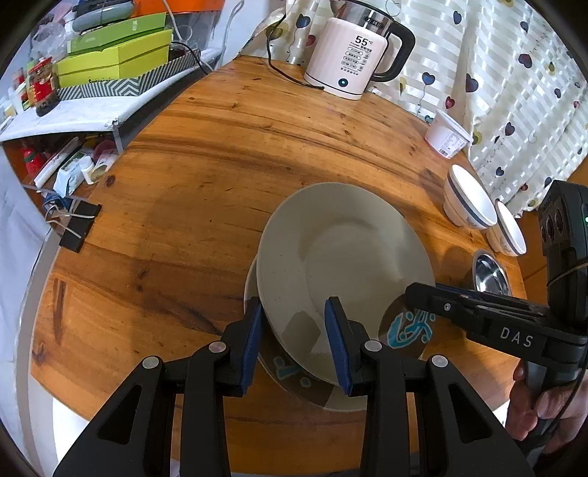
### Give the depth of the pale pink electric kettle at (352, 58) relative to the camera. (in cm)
32.5

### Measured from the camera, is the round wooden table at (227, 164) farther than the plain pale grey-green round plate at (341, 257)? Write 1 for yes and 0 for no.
1

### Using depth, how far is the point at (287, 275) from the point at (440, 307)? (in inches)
4.2

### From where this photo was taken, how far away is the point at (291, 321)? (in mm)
117

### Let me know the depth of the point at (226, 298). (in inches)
6.0

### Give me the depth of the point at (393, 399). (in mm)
49

